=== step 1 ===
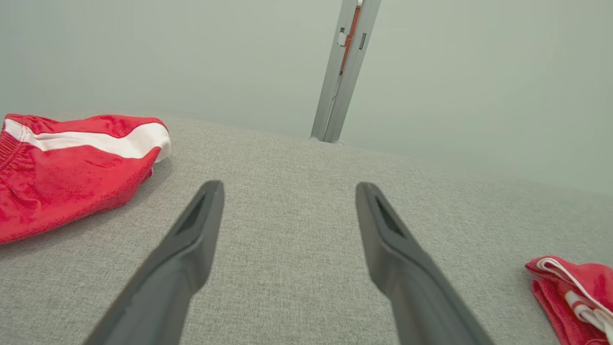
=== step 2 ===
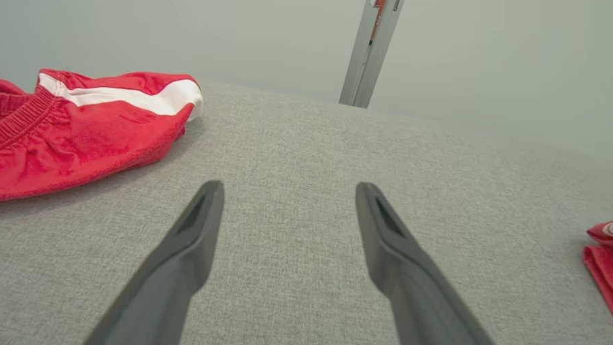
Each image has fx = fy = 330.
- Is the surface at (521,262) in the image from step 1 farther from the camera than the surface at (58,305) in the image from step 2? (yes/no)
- Yes
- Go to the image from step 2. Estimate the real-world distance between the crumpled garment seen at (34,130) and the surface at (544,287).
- About 40.1 centimeters
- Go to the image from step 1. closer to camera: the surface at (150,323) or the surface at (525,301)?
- The surface at (150,323)
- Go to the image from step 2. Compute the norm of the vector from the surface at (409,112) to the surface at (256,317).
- About 74.3 centimeters
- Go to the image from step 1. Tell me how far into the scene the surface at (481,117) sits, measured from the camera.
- About 86.0 centimeters
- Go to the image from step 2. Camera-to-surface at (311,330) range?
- About 18.8 centimeters
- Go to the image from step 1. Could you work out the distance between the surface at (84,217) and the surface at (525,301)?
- About 36.6 centimeters
